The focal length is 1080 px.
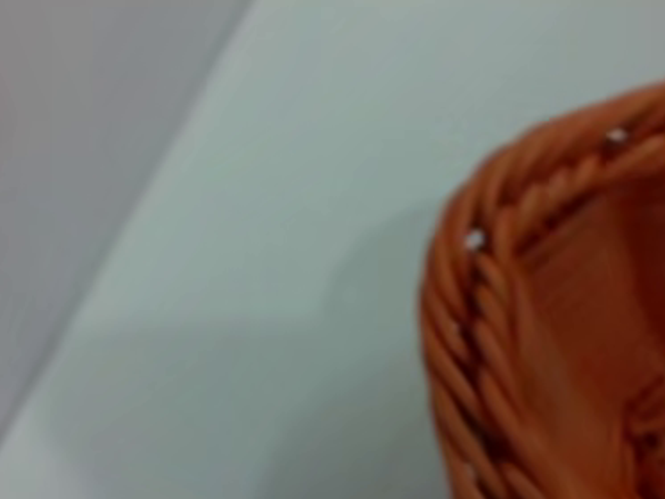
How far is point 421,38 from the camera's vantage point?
0.34 meters

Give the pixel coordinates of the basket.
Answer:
[509,446]

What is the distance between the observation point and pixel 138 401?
1.064ft

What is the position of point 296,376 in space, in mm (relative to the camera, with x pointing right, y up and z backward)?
(-10, -37, -311)

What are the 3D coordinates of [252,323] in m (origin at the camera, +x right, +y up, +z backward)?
(-0.024, -0.022, -0.323)

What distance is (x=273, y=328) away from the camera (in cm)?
32.0

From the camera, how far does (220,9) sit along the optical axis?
1.229 ft

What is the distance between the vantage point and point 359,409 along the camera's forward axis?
0.992 ft

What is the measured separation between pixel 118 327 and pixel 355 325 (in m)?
0.08

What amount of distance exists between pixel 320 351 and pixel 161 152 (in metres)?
0.10

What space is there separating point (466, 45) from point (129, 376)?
14.5 centimetres

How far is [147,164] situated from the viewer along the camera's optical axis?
1.186 feet

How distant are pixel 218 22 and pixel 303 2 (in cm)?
3.1

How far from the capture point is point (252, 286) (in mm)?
328

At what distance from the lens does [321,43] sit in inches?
14.01
